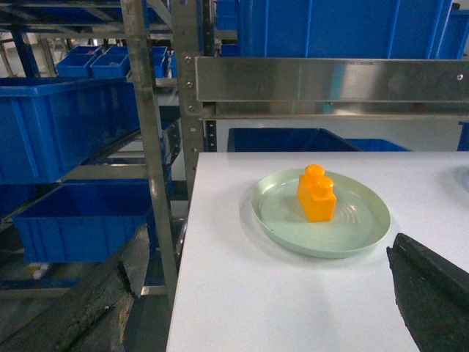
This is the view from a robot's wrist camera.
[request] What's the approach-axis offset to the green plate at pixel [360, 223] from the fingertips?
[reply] About 22.9 cm along the axis.
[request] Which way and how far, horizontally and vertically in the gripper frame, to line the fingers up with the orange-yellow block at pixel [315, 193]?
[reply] It's 8.4 cm right and 13.1 cm down in the gripper's frame.
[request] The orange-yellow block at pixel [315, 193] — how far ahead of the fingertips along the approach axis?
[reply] That'd be 23.8 cm.
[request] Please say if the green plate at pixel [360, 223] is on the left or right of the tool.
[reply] Right.
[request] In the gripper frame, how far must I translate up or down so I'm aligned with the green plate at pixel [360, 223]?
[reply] The gripper's vertical error to the green plate at pixel [360, 223], expressed in its own frame, is 17.1 cm down.
